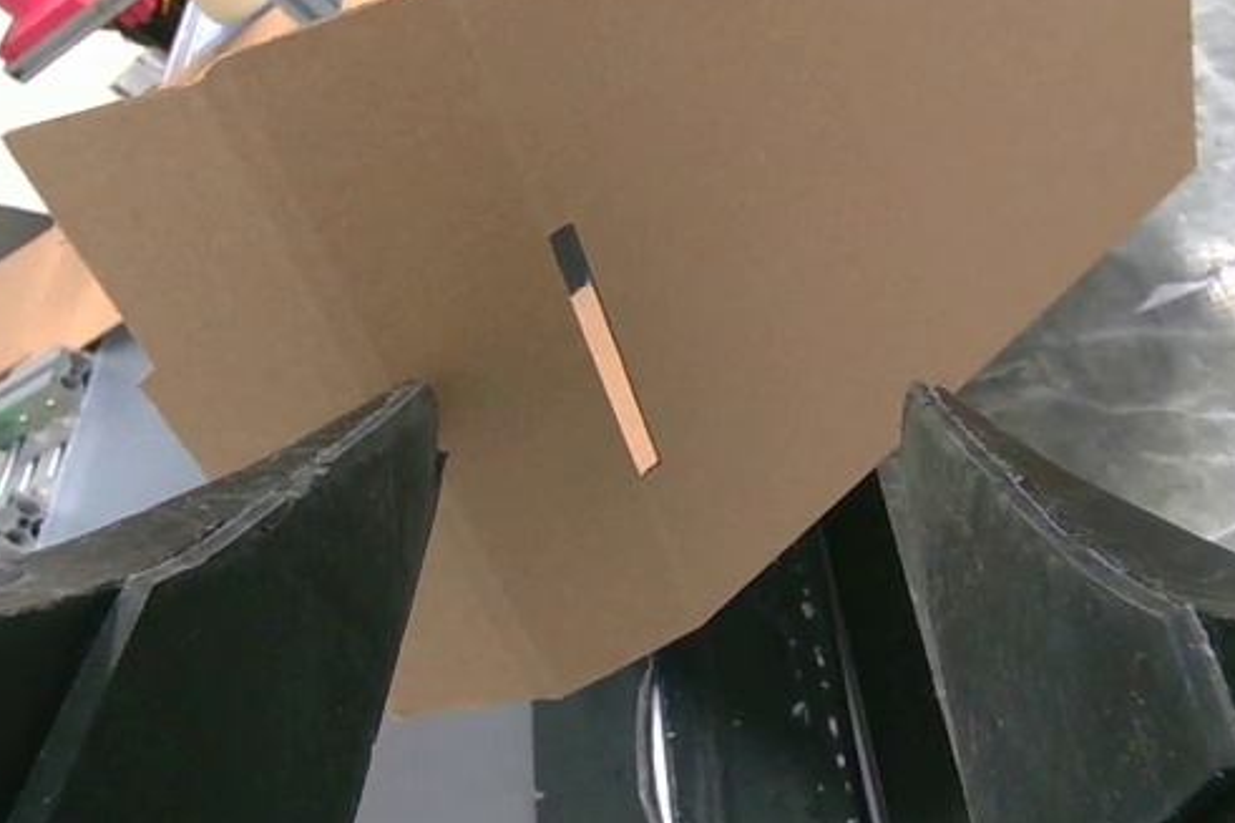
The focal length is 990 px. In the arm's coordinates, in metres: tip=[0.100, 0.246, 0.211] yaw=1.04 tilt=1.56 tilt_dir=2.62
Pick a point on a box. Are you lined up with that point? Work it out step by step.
Box: pixel (715, 117)
Going straight down, the gripper lands at: (1033, 725)
Error right in the picture ≈ 0.014 m, ignoring height (the point only appears left of the landing spot because of the viewpoint)
Error up in the picture ≈ 0.045 m
Picture right, in the arm's axes = (cos(yaw), sin(yaw)) = (cos(1.04), sin(1.04)) = (0.506, 0.862)
Picture up, in the arm's axes = (-sin(yaw), cos(yaw)) = (-0.862, 0.506)
Move = error right × picture right + error up × picture up = 0.014 × (0.506, 0.862) + 0.045 × (-0.862, 0.506) = (-0.032, 0.035) m
New position = tip + move = (0.100, 0.246) + (-0.032, 0.035) = (0.068, 0.281) m
Distance to move = √((-0.032)² + 0.035²) = 0.047 m
Lined up (within 0.02 m)? 0.047 ≥ 0.02, so no
